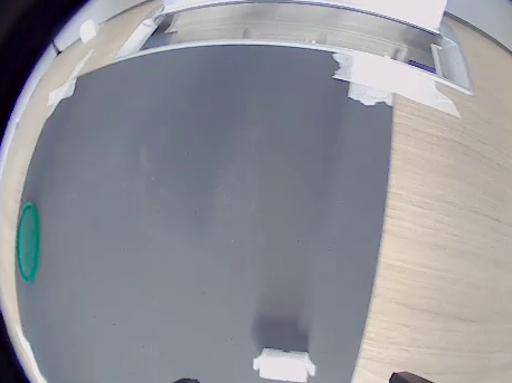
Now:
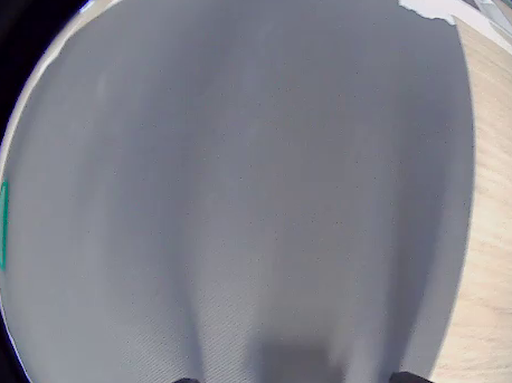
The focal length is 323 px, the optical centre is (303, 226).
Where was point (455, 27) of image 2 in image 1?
[392, 108]
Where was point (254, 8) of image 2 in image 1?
[250, 111]
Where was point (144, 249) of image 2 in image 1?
[195, 270]
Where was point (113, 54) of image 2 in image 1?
[147, 129]
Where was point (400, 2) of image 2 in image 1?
[349, 94]
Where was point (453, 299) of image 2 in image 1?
[370, 297]
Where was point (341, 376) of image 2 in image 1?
[307, 339]
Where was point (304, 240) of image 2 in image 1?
[283, 265]
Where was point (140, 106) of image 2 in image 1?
[183, 183]
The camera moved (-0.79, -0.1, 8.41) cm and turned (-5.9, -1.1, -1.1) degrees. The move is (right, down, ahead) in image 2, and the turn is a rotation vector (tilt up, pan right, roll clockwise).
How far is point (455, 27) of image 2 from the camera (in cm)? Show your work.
Match in image 1: (392, 108)
Lens distortion: too large to triangulate
Depth by eye ~ 9.5 cm
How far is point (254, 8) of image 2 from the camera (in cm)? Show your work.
Match in image 1: (250, 111)
Lens distortion: too large to triangulate
Depth by eye ~ 9.5 cm
